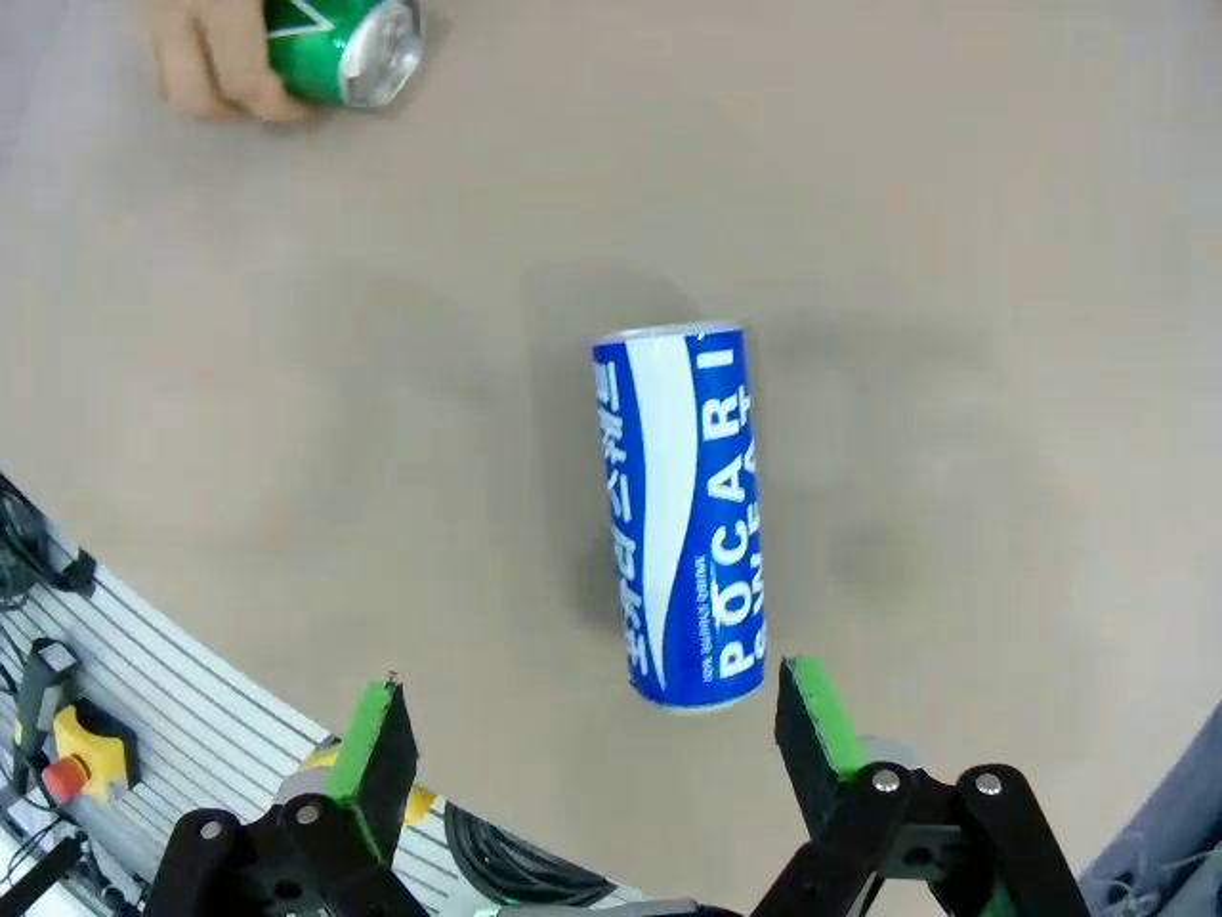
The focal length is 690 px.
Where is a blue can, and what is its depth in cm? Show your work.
Position in the image: (678, 512)
Edge pixels: (612, 524), (759, 511)
Size in pixels = sqrt((759 - 612)^2 + (524 - 511)^2) = 148 px
Actual size ≈ 5.0 cm
Depth = focal length * actual size / size in pixels = 690 * 5.0 / 148 = 23.3 cm
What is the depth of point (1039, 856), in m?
0.072
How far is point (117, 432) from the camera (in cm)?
30.4
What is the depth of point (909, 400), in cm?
24.8
